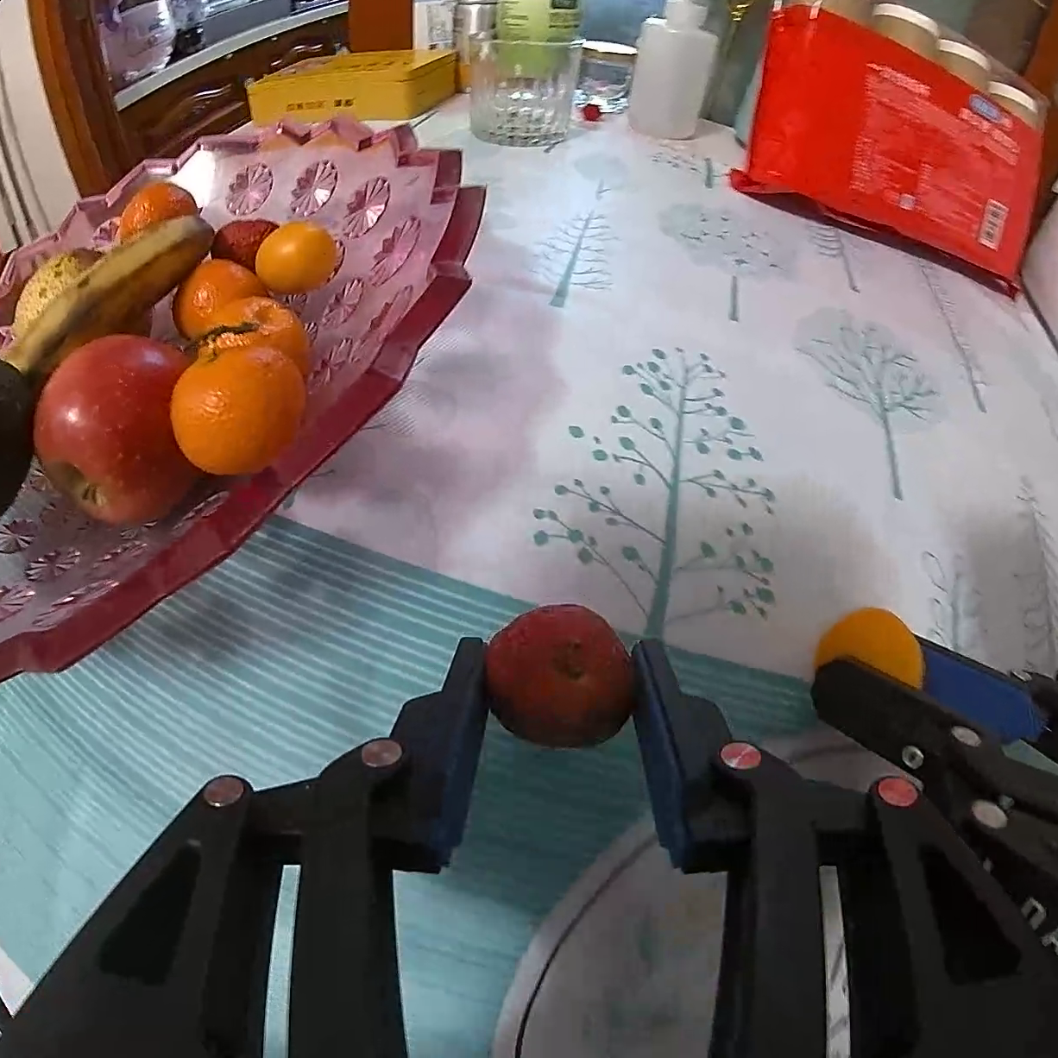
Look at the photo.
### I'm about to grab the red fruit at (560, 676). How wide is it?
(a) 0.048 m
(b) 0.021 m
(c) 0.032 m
(c)

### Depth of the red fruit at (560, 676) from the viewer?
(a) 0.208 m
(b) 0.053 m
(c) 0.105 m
(c)

